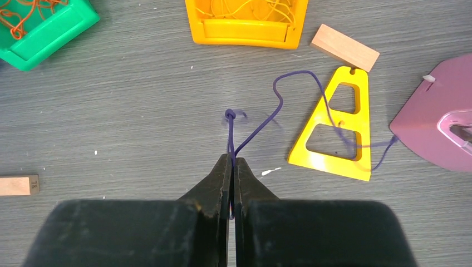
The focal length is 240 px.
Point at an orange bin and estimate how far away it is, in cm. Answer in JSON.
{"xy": [246, 22], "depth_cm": 25.5}
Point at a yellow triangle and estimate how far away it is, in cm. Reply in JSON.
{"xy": [354, 169], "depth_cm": 27.8}
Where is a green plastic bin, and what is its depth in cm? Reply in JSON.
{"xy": [49, 33], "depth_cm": 27.9}
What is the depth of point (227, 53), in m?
0.302
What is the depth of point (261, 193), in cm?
8.8
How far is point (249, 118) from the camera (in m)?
0.303
